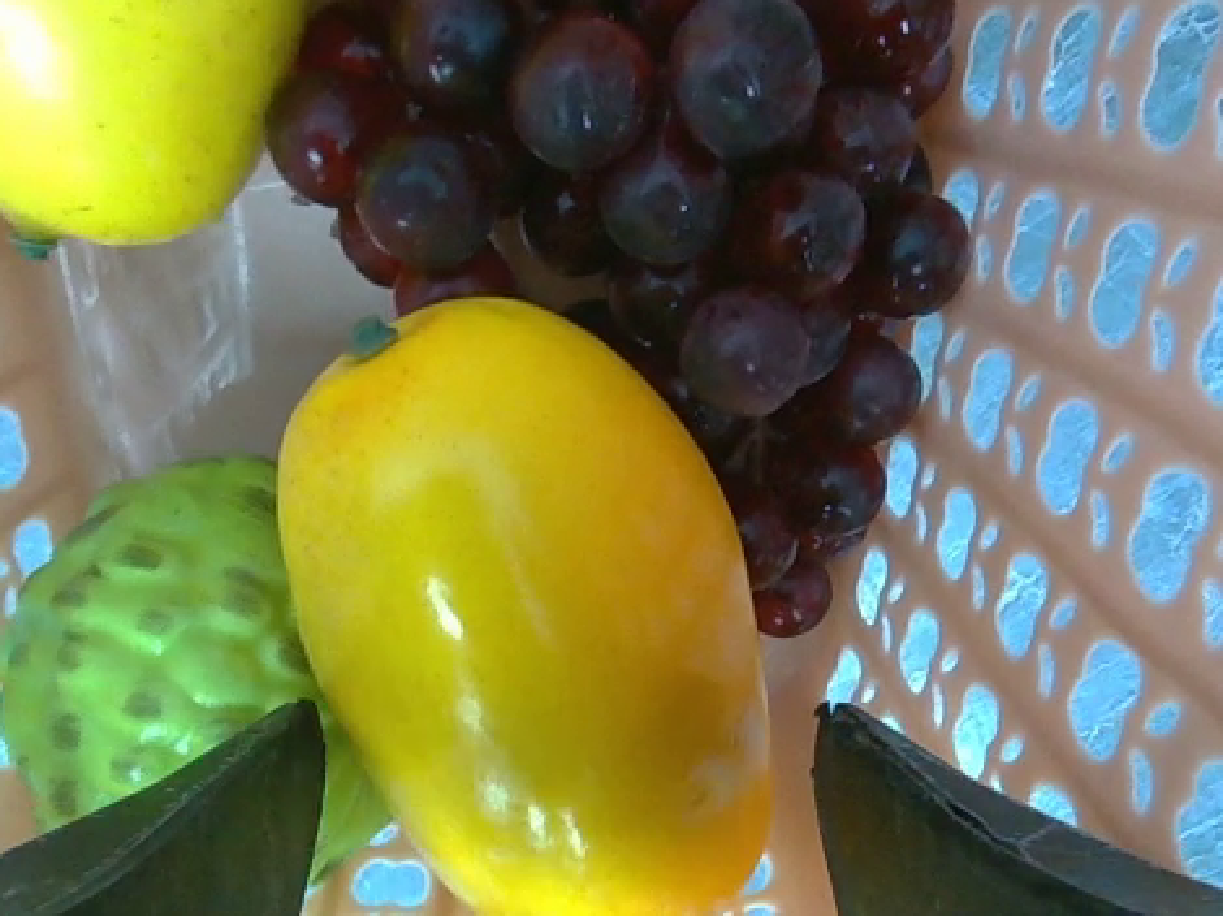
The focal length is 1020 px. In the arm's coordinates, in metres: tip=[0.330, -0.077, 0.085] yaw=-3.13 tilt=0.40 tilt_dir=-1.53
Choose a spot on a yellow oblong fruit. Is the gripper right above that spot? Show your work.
Yellow oblong fruit: pixel (511, 545)
Going straight down, the gripper lands at: (564, 716)
Error right in the image ≈ -0.007 m
Error up in the image ≈ 0.032 m
Image right, in the arm's axes = (cos(yaw), sin(yaw)) = (cos(-3.13), sin(-3.13)) = (-1.000, -0.012)
Image up, in the arm's axes = (-sin(yaw), cos(yaw)) = (0.012, -1.000)
Move = error right × image right + error up × image up = -0.007 × (-1.000, -0.012) + 0.032 × (0.012, -1.000) = (0.007, -0.032) m
Goal = tip + move = (0.330, -0.077) + (0.007, -0.032) = (0.337, -0.109) m
Distance to move = √(0.007² + (-0.032)²) = 0.033 m
Lined up (within 0.02 m)? 0.033 ≥ 0.02, so no
